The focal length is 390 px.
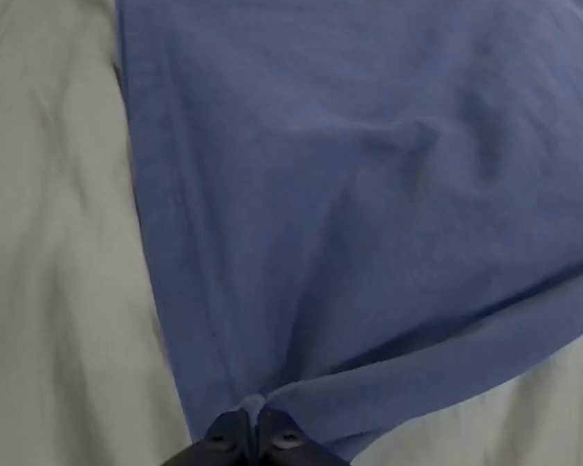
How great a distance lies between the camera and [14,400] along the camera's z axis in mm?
108

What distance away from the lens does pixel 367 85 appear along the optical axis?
0.200 m

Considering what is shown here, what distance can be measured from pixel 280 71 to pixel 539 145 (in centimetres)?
15.1

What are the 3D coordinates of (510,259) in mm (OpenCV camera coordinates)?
(99, 11, 161)

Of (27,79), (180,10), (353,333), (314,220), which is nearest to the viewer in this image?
(353,333)

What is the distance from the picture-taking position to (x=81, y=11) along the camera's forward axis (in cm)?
21.8

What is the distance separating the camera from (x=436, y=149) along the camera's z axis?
181 millimetres

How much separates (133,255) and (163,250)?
0.012 meters

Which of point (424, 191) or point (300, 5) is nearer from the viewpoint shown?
point (424, 191)

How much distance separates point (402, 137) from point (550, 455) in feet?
0.525

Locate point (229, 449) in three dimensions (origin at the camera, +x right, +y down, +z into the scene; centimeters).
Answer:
(-1.4, 5.0, 8.1)

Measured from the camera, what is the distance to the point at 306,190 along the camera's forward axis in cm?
16.2

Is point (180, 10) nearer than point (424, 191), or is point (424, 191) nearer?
point (424, 191)

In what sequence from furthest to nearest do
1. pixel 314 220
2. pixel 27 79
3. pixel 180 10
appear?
pixel 180 10
pixel 27 79
pixel 314 220

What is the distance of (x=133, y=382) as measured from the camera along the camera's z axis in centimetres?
12.0

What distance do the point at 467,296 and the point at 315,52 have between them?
15.2 centimetres

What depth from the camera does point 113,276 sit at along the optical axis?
0.136m

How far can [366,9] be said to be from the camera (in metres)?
0.239

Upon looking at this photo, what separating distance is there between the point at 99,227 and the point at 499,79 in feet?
0.789

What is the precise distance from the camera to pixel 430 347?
0.141 metres

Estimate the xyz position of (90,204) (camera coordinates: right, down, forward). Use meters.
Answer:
(-0.083, -0.013, 0.149)

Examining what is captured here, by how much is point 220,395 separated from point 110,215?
3.30 inches
